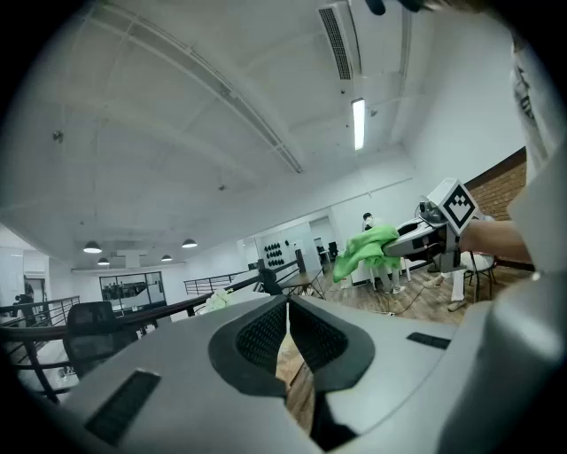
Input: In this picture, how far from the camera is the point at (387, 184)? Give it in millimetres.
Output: 2881 mm.
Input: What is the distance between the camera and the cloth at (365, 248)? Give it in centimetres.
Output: 22.9 cm.
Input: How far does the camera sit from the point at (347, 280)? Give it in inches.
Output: 129.3 in.
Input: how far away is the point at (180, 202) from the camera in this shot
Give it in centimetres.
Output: 341.1 cm.
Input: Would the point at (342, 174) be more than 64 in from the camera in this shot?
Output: Yes.
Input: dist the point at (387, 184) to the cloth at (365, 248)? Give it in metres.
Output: 3.817 m.
